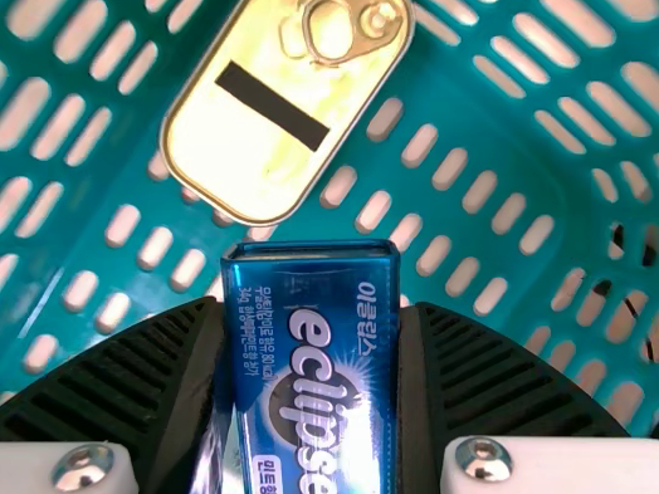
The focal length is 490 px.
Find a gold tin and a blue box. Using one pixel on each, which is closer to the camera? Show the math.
Gold tin: pixel (288, 94), depth: about 17.3 cm
Blue box: pixel (312, 417), depth: about 11.5 cm
Compare the depths: 11.5 < 17.3
Answer: blue box
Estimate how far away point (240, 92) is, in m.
0.172
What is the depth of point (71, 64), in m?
0.154
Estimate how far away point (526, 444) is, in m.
0.070
